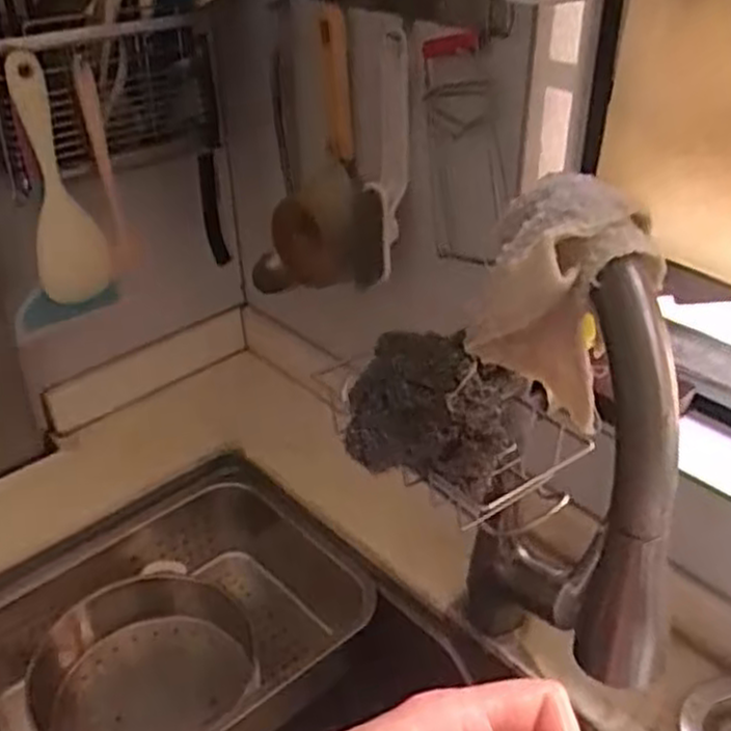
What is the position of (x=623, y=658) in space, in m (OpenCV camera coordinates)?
(0.128, 0.146, 0.407)

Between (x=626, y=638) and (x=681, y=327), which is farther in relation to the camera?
(x=681, y=327)

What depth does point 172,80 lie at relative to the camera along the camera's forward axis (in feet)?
2.529

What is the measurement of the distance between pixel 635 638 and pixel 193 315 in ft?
2.311

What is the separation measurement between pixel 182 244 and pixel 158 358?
5.97 inches

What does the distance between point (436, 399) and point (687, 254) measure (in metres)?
0.239

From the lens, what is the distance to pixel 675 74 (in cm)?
57.5

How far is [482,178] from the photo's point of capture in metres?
0.759

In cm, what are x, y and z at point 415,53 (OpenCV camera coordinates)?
(4.1, -25.4, 67.0)

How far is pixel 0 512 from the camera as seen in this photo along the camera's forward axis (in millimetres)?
804

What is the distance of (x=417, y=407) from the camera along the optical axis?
0.490 meters

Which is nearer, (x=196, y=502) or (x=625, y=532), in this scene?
(x=625, y=532)

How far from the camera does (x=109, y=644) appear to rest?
0.832 meters

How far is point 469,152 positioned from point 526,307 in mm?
378

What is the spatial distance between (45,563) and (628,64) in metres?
0.678

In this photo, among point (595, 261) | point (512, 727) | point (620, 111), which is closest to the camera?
point (512, 727)

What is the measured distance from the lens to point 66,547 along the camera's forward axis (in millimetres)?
808

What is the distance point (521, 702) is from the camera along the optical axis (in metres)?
0.292

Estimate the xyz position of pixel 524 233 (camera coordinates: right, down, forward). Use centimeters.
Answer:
(8.0, -6.6, 41.2)

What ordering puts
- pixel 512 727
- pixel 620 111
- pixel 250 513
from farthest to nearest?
pixel 250 513
pixel 620 111
pixel 512 727

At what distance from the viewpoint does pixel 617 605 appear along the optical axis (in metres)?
0.400

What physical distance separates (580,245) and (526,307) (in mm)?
39

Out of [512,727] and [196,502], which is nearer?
[512,727]
